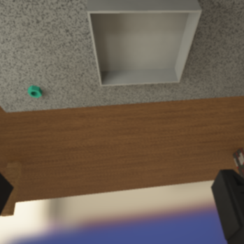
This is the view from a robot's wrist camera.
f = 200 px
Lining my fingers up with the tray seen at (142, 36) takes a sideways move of 1.9 centimetres right.
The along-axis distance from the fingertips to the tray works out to 34.5 centimetres.
